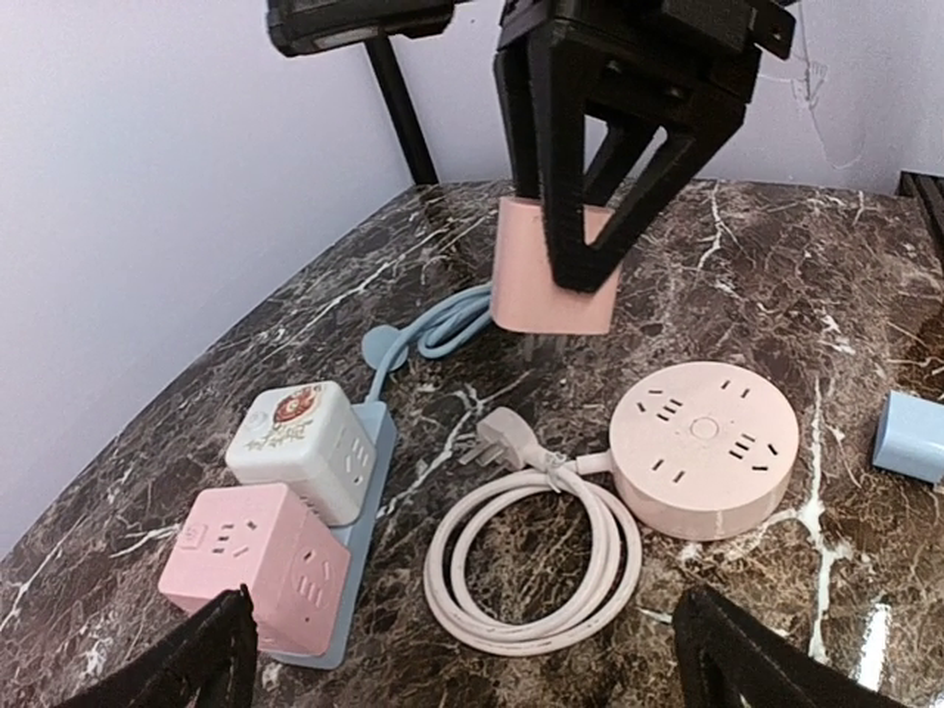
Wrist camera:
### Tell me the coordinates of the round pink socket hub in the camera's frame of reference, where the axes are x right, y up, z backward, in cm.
(12.2, -3.9, -23.2)

